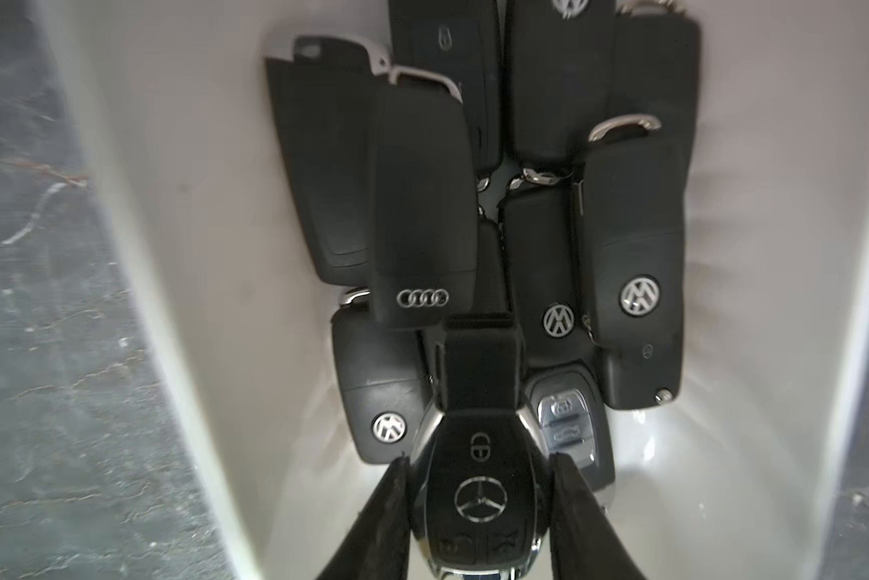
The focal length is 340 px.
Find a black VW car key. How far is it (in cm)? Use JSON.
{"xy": [634, 177], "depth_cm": 10.1}
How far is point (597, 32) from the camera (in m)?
0.103
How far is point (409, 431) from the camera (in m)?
0.133
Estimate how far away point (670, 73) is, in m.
0.109
